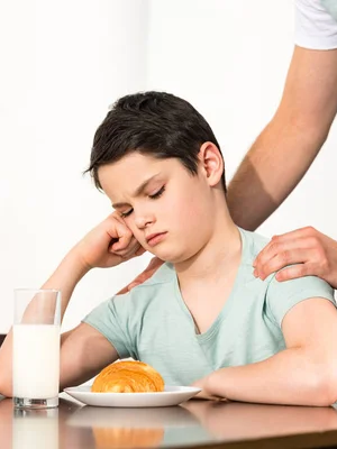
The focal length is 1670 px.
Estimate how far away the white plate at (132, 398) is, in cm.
229.7
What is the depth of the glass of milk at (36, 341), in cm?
234.5
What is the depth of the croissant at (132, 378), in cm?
237.0
